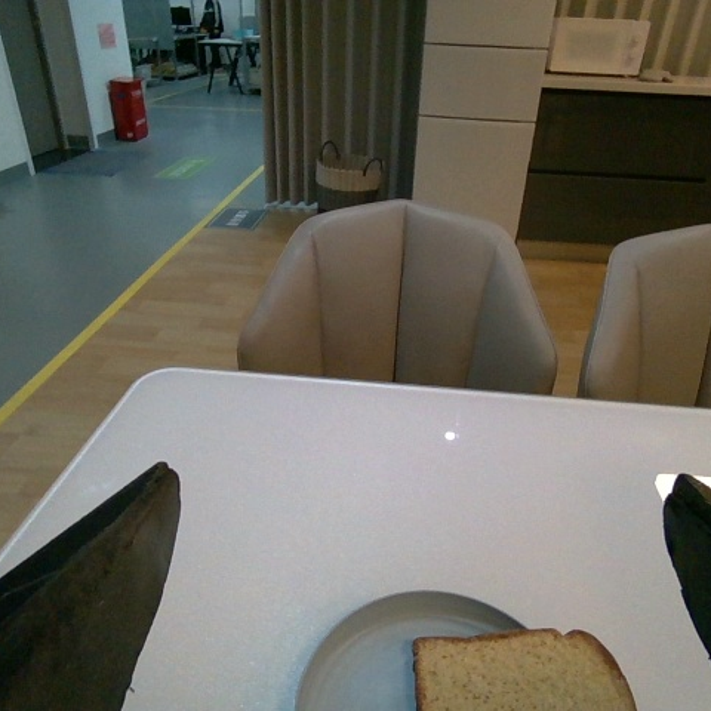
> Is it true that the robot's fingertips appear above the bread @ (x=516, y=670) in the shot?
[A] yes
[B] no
[A] yes
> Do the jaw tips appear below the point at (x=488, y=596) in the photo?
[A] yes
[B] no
[B] no
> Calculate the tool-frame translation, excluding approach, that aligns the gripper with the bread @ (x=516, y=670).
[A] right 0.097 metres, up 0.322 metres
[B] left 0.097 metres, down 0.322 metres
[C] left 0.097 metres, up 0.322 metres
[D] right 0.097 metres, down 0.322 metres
[D] right 0.097 metres, down 0.322 metres
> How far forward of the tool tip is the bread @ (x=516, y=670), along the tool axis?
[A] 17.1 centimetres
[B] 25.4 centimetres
[A] 17.1 centimetres
